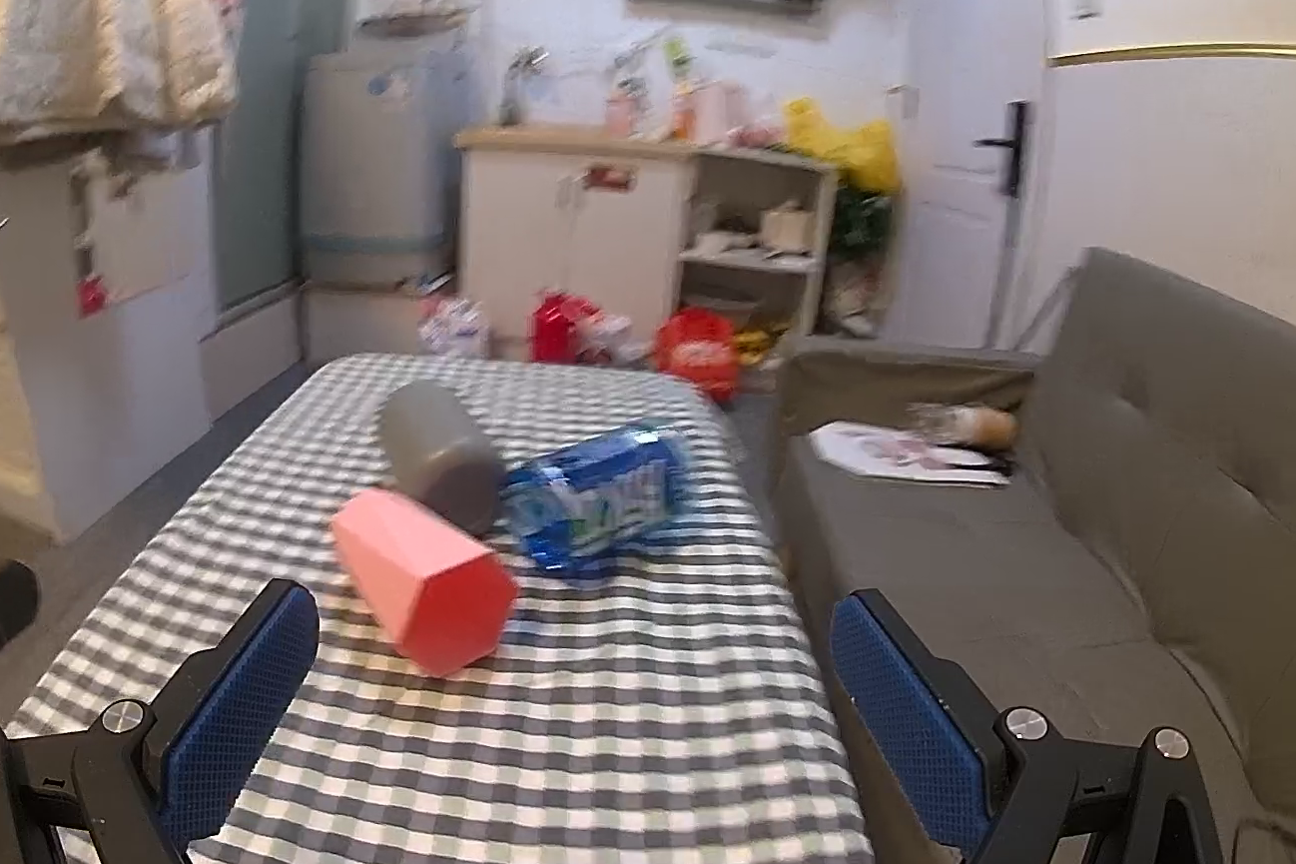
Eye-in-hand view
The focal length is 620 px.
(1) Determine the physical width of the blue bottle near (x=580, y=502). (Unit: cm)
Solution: 6.4
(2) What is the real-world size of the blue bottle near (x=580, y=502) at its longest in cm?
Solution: 10.7
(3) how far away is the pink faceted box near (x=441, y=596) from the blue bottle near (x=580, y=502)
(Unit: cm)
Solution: 9.4
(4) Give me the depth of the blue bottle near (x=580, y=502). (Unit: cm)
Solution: 31.9
